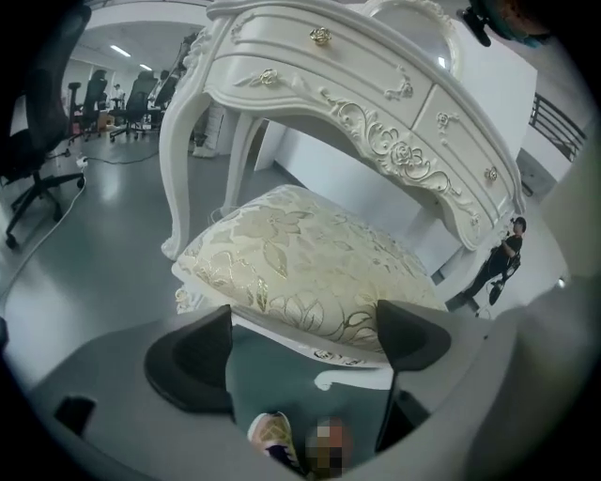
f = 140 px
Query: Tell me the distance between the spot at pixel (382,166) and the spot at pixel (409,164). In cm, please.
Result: About 5.3 cm.
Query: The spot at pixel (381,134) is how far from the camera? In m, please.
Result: About 0.189 m.
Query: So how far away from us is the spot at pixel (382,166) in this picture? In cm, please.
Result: About 22.1 cm.
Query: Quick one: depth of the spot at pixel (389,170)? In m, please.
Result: About 0.220 m.
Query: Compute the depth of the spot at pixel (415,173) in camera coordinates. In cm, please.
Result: About 20.9 cm.
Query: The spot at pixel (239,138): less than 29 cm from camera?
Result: No.
